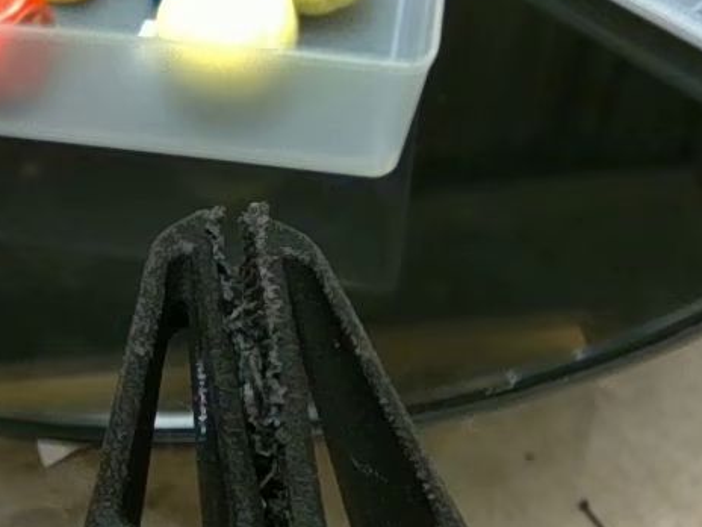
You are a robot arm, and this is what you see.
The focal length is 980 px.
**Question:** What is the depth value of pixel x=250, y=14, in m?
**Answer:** Roughly 0.41 m from the viewpoint.

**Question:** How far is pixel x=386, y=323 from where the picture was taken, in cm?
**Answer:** Roughly 41 cm.

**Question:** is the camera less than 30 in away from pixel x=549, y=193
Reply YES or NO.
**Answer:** YES.

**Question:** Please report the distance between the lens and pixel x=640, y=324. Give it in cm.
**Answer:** The depth is 41 cm.

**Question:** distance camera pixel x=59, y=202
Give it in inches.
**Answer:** It's roughly 17 in from the lens.

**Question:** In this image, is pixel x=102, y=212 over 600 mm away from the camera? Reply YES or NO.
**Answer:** NO.

